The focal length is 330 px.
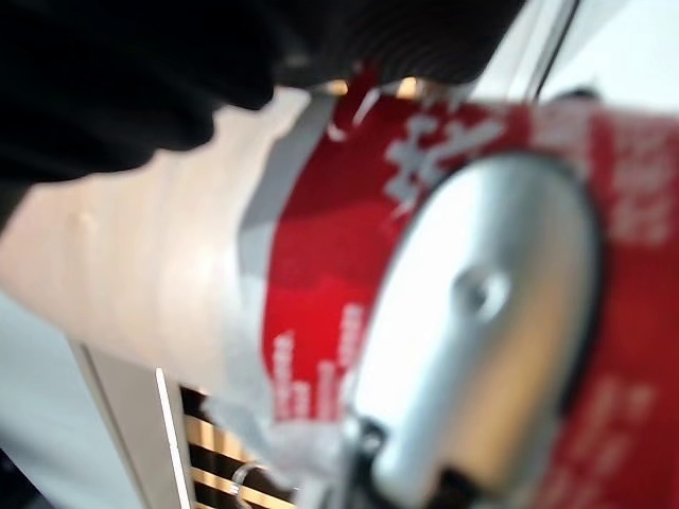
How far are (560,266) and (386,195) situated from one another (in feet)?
0.093

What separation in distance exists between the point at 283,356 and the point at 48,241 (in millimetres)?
73

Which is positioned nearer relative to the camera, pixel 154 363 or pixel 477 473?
pixel 477 473

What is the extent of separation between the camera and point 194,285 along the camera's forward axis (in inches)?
2.78

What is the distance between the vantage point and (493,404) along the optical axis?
0.179ft

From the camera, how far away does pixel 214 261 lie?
0.068 meters

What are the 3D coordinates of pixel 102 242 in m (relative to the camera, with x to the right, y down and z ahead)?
(-0.053, -0.007, 0.081)

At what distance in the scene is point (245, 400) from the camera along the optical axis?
0.253 feet

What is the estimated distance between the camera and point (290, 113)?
6.7cm

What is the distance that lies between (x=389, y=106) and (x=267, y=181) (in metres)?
0.027

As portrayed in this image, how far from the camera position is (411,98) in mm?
64

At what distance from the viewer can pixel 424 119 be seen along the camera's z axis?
6.0 cm

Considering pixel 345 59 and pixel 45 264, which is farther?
pixel 45 264

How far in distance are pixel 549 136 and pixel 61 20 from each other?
0.076 meters

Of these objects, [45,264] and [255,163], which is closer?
[255,163]

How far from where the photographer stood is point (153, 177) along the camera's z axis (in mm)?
73

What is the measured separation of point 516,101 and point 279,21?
1.70 inches

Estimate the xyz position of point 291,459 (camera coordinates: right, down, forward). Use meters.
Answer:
(-0.007, 0.043, 0.076)

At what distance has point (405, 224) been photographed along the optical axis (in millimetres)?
55

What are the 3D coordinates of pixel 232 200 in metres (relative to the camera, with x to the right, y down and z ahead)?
(-0.018, -0.014, 0.066)
